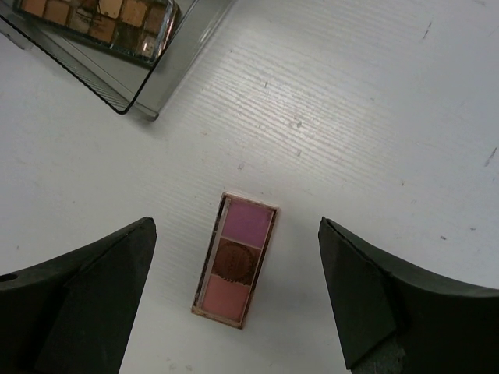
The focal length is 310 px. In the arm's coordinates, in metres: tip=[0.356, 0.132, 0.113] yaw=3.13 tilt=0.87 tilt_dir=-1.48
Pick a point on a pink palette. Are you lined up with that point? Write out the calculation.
Pink palette: at (245, 221)
Spot straight below the gripper: (256, 209)
Offset right in the picture ≈ -0.009 m
Offset up in the picture ≈ -0.010 m
Picture right, in the arm's axes = (cos(yaw), sin(yaw)) = (cos(3.13), sin(3.13)) = (-1.000, 0.012)
Picture up, in the arm's axes = (-sin(yaw), cos(yaw)) = (-0.012, -1.000)
Move = offset right × picture right + offset up × picture up = -0.009 × (-1.000, 0.012) + (-0.010) × (-0.012, -1.000) = (0.009, 0.010) m
New position = tip + move = (0.356, 0.132) + (0.009, 0.010) = (0.365, 0.142) m
Distance to move = √(0.009² + 0.010²) = 0.013 m
Lined up (within 0.02 m)? 0.013 < 0.02, so yes
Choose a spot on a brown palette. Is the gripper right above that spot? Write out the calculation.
Brown palette: at (132, 27)
Spot straight below the gripper: (256, 209)
Offset right in the picture ≈ -0.099 m
Offset up in the picture ≈ 0.143 m
Picture right, in the arm's axes = (cos(yaw), sin(yaw)) = (cos(3.13), sin(3.13)) = (-1.000, 0.012)
Picture up, in the arm's axes = (-sin(yaw), cos(yaw)) = (-0.012, -1.000)
Move = offset right × picture right + offset up × picture up = -0.099 × (-1.000, 0.012) + 0.143 × (-0.012, -1.000) = (0.097, -0.144) m
New position = tip + move = (0.356, 0.132) + (0.097, -0.144) = (0.453, -0.012) m
Distance to move = √(0.097² + (-0.144)²) = 0.174 m
Lined up (within 0.02 m)? 0.174 ≥ 0.02, so no
